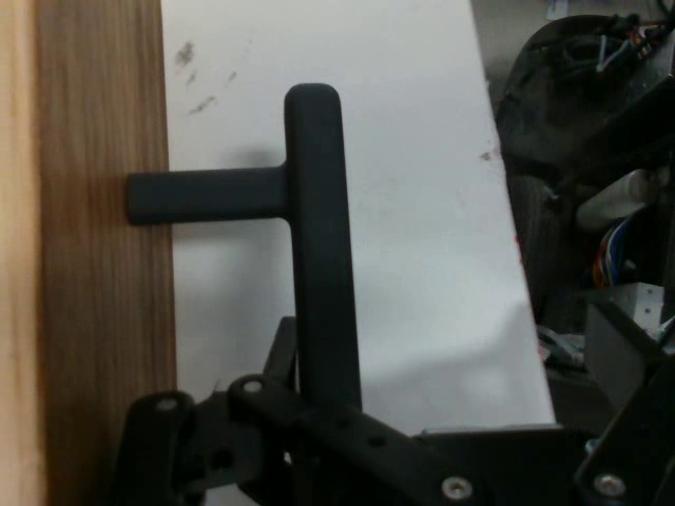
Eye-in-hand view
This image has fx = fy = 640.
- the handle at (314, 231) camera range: 16.0 centimetres.
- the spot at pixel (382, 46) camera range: 23.6 centimetres.
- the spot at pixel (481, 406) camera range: 22.0 centimetres.
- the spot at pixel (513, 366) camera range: 22.2 centimetres.
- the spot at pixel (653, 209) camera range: 52.7 centimetres.
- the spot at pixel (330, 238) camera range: 16.0 centimetres.
